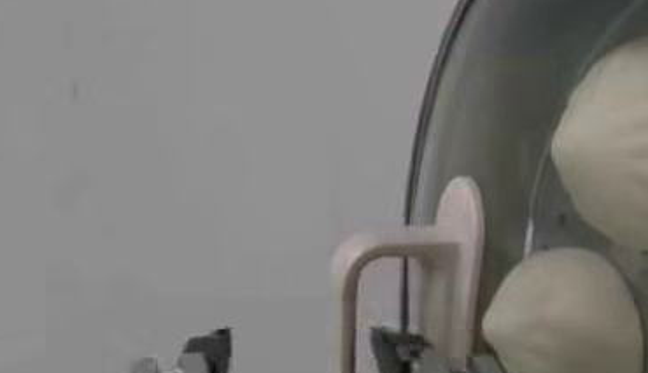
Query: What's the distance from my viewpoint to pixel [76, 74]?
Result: around 46 cm
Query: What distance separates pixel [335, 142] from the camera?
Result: around 48 cm
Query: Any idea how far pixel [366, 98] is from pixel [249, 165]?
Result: around 11 cm
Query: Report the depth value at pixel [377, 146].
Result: around 49 cm
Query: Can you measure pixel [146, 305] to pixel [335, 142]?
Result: around 21 cm
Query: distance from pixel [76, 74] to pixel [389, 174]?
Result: around 27 cm
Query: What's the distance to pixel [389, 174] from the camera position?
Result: around 49 cm
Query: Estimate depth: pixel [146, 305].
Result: around 47 cm
